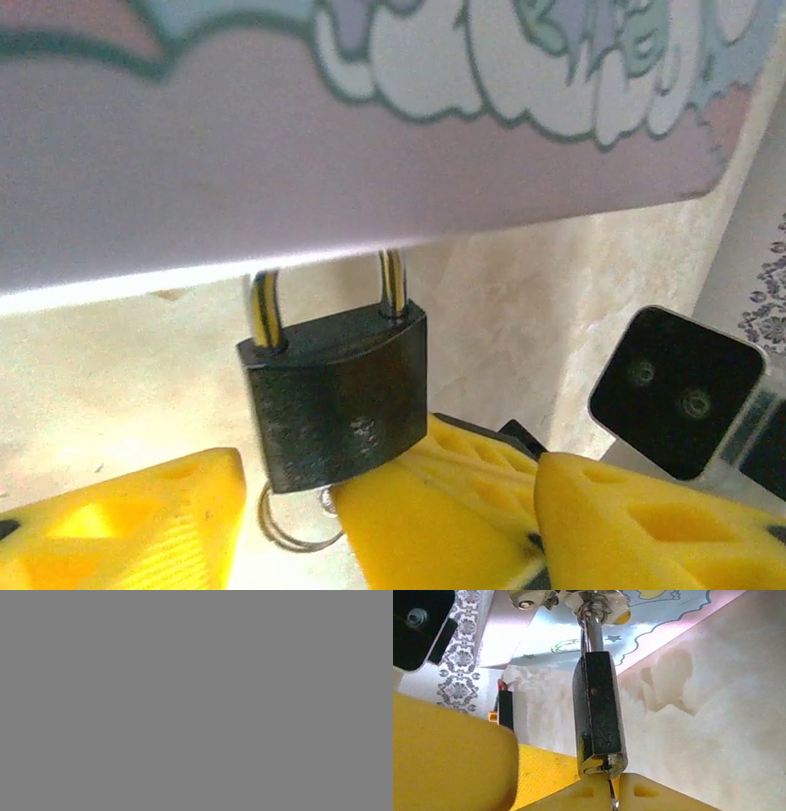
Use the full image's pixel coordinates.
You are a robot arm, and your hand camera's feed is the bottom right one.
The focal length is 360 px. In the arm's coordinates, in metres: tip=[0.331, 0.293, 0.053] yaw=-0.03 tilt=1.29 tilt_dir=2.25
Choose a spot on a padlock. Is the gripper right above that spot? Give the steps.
Padlock: at (597, 710)
Going straight down, the gripper lands at: (736, 792)
Offset right in the picture ≈ 0.007 m (measured parallel to the ground, though from here the point appears left of the landing spot)
Offset up in the picture ≈ 0.020 m
Picture right, in the arm's axes = (cos(yaw), sin(yaw)) = (cos(-0.03), sin(-0.03)) = (1.000, -0.030)
Picture up, in the arm's axes = (-sin(yaw), cos(yaw)) = (0.030, 1.000)
Move = offset right × picture right + offset up × picture up = 0.007 × (1.000, -0.030) + 0.020 × (0.030, 1.000) = (0.008, 0.020) m
Target = tip + move = (0.331, 0.293) + (0.008, 0.020) = (0.339, 0.313) m
Distance to move = √(0.008² + 0.020²) = 0.022 m
Lined up (within 0.02 m)? 0.022 ≥ 0.02, so no
